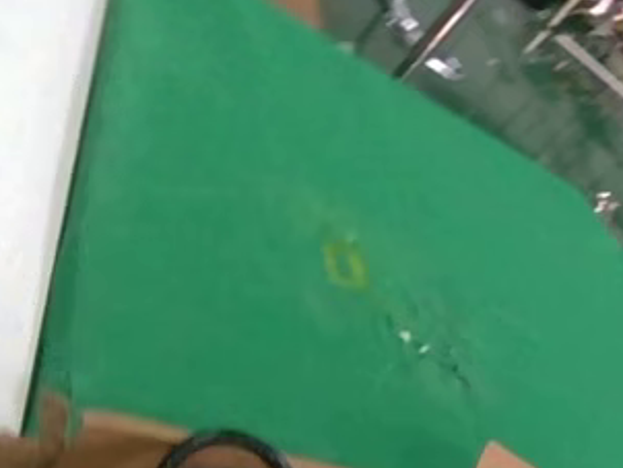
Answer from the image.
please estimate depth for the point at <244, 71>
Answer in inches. ~25 inches.
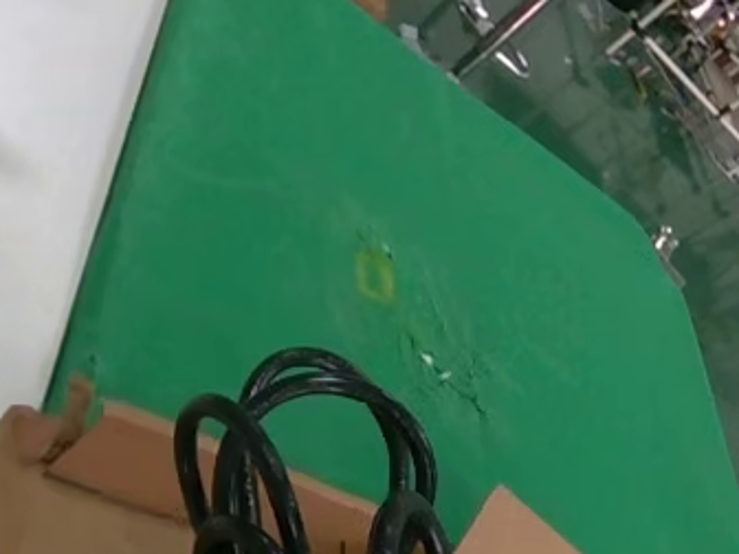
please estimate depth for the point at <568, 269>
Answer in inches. ~30 inches.
